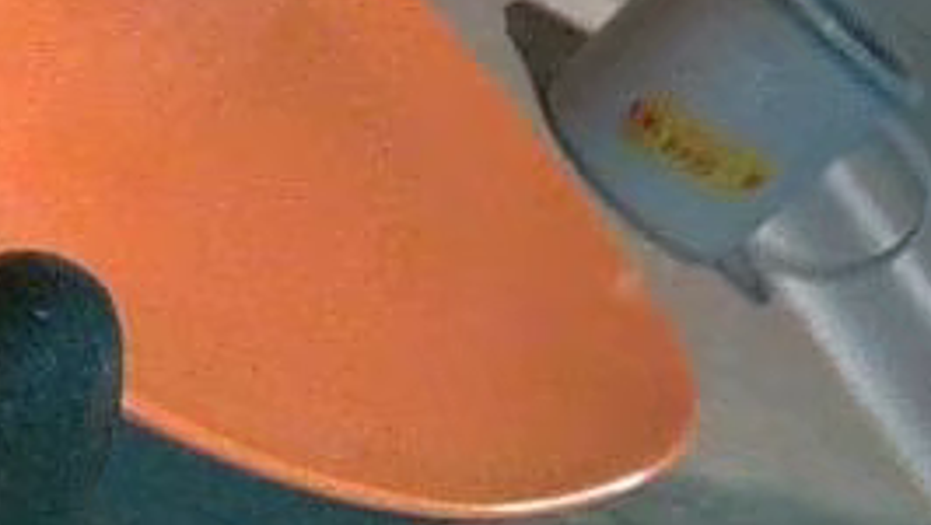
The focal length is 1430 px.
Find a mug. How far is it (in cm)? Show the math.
Location: (736, 78)
Endpoints: (651, 237), (862, 26)
Size in pixels = √((862 - 651)² + (237 - 26)²) = 298 px
Real size ≈ 8.1 cm
Distance from the camera = focal length × real size / size in pixels = 1430 × 8.1 / 298 = 38.9 cm
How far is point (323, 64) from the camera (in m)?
0.330
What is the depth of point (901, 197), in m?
0.478
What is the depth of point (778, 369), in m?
0.406
